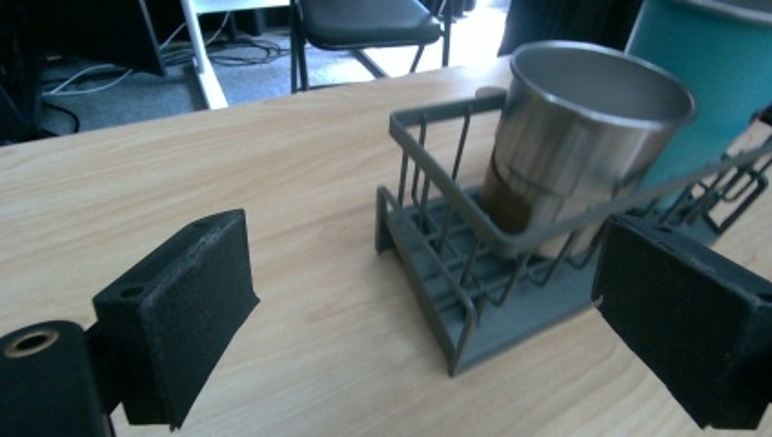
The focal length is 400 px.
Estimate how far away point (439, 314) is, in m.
0.207
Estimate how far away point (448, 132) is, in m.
0.372
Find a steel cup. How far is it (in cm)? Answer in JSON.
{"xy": [572, 148], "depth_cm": 15.6}
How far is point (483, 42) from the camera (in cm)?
211.1
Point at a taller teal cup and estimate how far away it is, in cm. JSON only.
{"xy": [701, 82], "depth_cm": 18.0}
